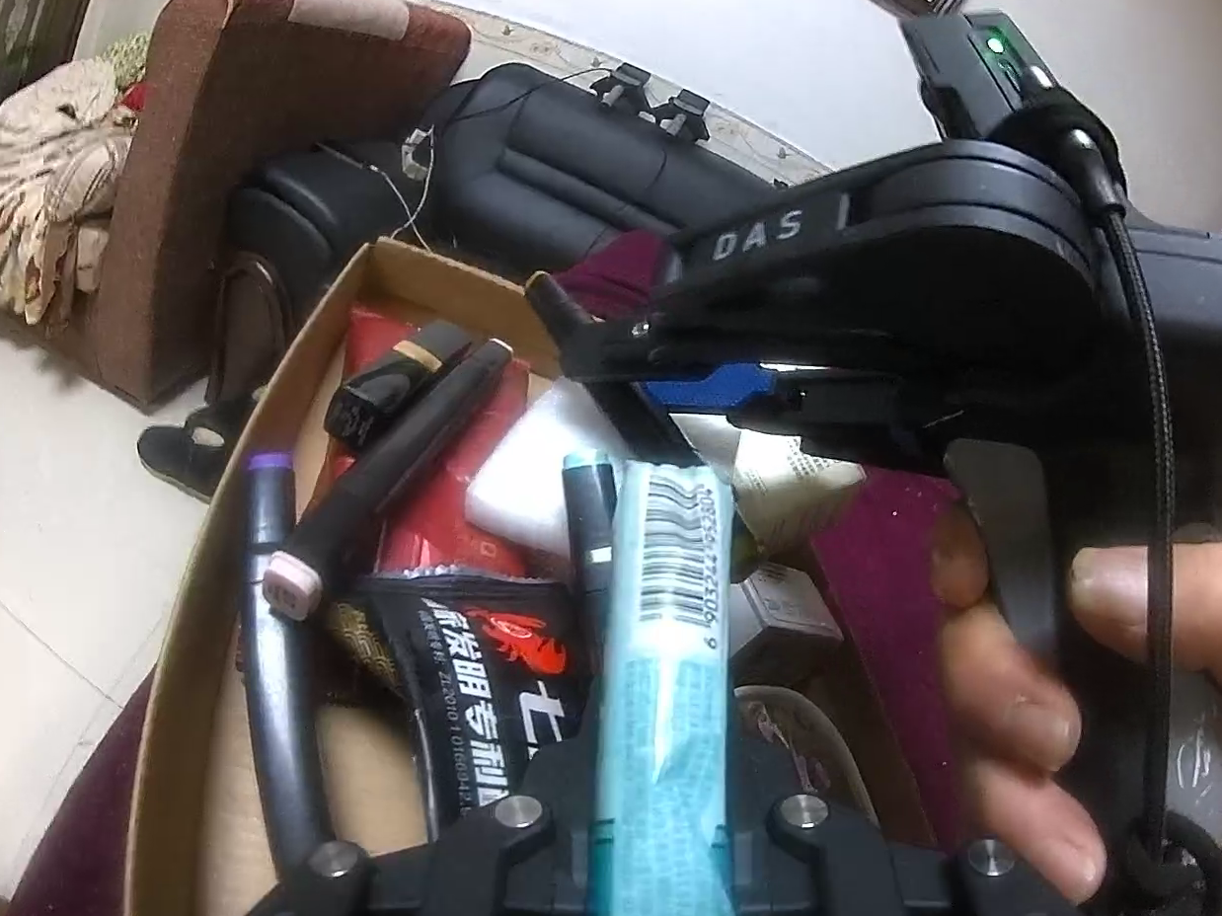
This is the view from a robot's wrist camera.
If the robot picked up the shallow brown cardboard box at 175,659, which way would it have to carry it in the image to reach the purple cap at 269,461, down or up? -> up
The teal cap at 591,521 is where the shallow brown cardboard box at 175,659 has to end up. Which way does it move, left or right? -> right
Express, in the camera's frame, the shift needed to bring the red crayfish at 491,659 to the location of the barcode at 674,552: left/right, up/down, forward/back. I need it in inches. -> right by 1.5 / up by 0.9 / back by 0.3
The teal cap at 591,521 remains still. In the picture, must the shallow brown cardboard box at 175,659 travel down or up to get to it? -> up
